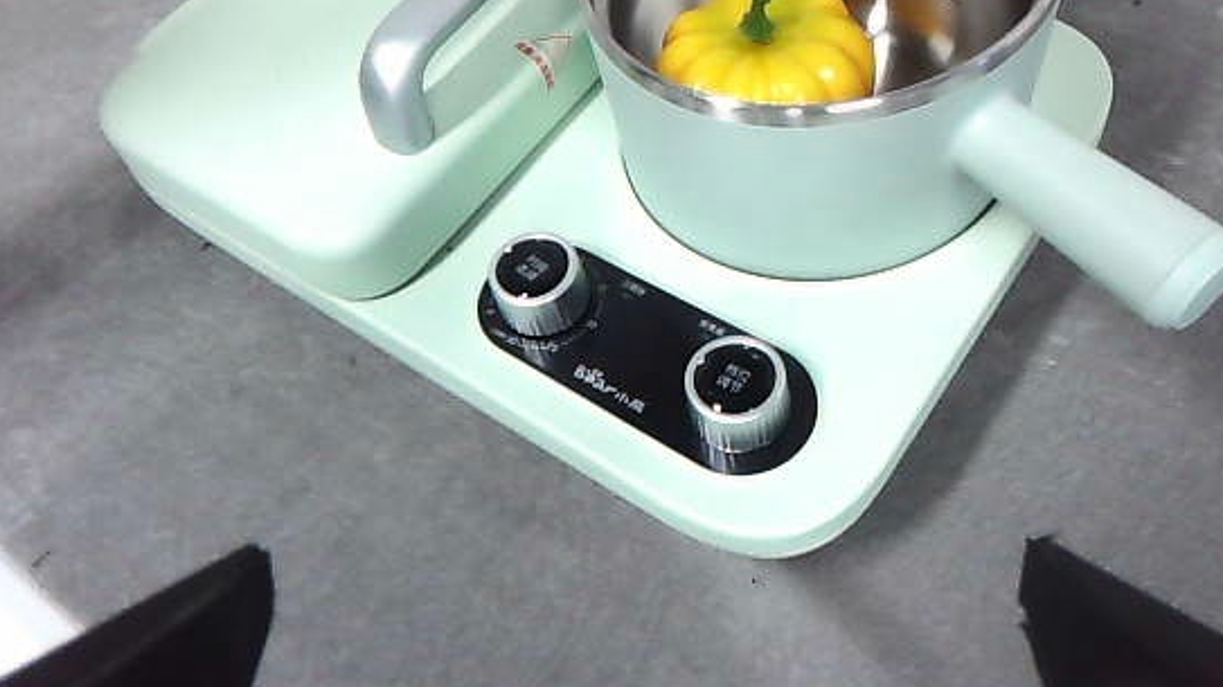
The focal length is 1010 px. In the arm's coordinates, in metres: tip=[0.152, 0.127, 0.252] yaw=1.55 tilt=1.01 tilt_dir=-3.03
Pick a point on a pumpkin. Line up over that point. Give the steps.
Pumpkin: pixel (766, 41)
Going straight down, the gripper lands: below the image
Gap right in the image ≈ 0.019 m
Gap up in the image ≈ 0.242 m
Image right, in the arm's axes = (cos(yaw), sin(yaw)) = (cos(1.55), sin(1.55)) = (0.021, 1.000)
Image up, in the arm's axes = (-sin(yaw), cos(yaw)) = (-1.000, 0.021)
Move = gap right × image right + gap up × image up = 0.019 × (0.021, 1.000) + 0.242 × (-1.000, 0.021) = (-0.242, 0.024) m
New position = tip + move = (0.152, 0.127) + (-0.242, 0.024) = (-0.090, 0.151) m
Length of the move = √((-0.242)² + 0.024²) = 0.243 m
Already lined up (within 0.02 m)? 0.243 ≥ 0.02, so no
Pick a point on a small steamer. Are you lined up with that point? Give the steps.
Small steamer: pixel (807, 190)
Going straight down, the gripper lands: below the image
Gap right in the image ≈ 0.026 m
Gap up in the image ≈ 0.175 m
Image right, in the arm's axes = (cos(yaw), sin(yaw)) = (cos(1.55), sin(1.55)) = (0.021, 1.000)
Image up, in the arm's axes = (-sin(yaw), cos(yaw)) = (-1.000, 0.021)
Move = gap right × image right + gap up × image up = 0.026 × (0.021, 1.000) + 0.175 × (-1.000, 0.021) = (-0.174, 0.030) m
New position = tip + move = (0.152, 0.127) + (-0.174, 0.030) = (-0.022, 0.157) m
Length of the move = √((-0.174)² + 0.030²) = 0.177 m
Lined up (within 0.02 m)? 0.177 ≥ 0.02, so no
